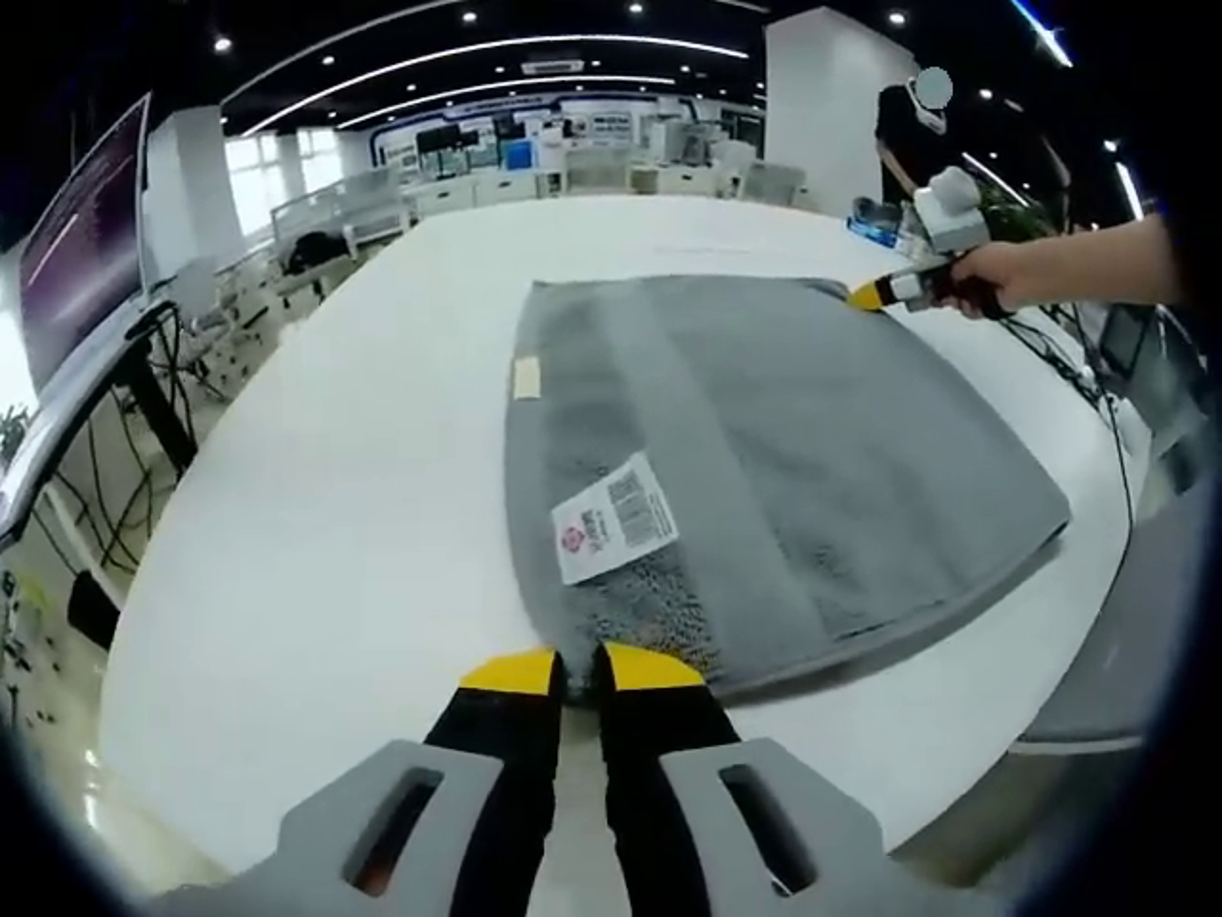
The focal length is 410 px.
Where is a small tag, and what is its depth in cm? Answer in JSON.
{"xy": [617, 520], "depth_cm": 15.1}
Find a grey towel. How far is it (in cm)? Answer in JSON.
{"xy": [854, 497], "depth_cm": 15.6}
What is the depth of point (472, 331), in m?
0.299
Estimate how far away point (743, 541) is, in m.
0.142
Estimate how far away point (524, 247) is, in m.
0.497
